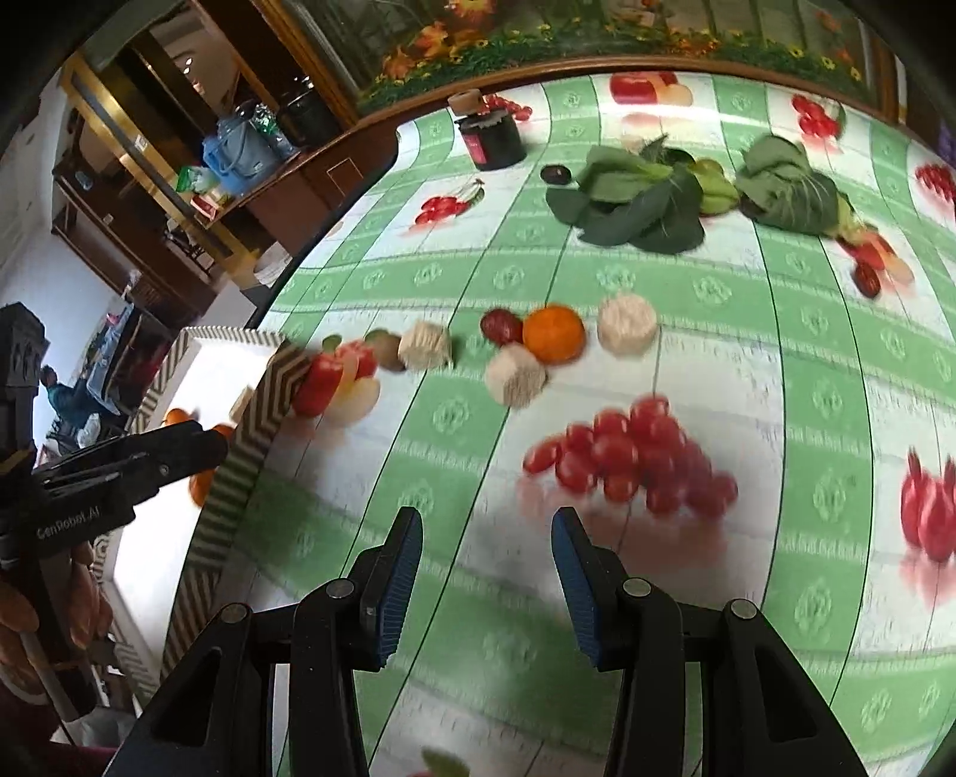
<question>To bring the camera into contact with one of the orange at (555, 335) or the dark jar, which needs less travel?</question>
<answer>the orange</answer>
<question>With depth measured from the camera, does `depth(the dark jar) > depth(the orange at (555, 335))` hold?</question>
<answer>yes</answer>
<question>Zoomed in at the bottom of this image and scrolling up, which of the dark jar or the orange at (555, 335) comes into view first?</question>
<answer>the orange</answer>
